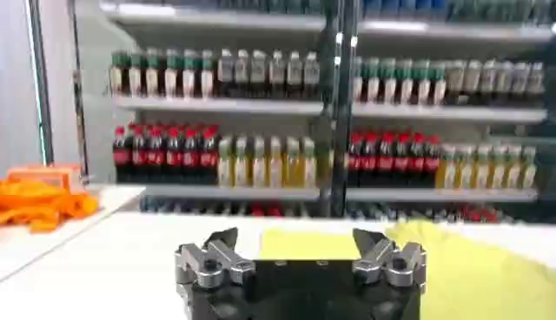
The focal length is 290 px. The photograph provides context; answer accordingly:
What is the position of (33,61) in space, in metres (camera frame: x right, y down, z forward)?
(-1.363, -0.568, 1.581)

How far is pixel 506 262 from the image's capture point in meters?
0.537

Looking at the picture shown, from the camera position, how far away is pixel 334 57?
3.485ft

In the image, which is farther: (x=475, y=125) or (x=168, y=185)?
(x=475, y=125)

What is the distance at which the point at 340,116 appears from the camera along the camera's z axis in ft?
3.560

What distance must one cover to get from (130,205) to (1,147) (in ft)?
4.604

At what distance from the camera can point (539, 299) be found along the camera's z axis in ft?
1.415

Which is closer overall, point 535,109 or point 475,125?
point 535,109

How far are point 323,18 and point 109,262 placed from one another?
1139 mm

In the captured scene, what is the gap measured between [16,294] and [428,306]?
22.77 inches

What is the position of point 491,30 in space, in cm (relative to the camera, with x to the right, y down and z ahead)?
(93.4, -58.3, 125.0)

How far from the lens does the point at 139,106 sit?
3.779 ft

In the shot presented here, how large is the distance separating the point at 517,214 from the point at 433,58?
881mm

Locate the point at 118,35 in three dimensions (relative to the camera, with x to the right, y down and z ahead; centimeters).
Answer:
(-84.7, -67.8, 150.2)

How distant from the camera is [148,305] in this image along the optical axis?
1.262 ft

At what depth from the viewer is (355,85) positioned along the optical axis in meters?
1.212

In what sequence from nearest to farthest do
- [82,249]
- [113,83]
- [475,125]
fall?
[82,249]
[113,83]
[475,125]

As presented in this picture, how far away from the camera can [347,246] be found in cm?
58.1

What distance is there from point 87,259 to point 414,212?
1336 mm

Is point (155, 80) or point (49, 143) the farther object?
point (49, 143)

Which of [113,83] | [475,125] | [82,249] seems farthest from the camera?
[475,125]

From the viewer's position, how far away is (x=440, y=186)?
1276 millimetres

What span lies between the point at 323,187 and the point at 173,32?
3.202 ft
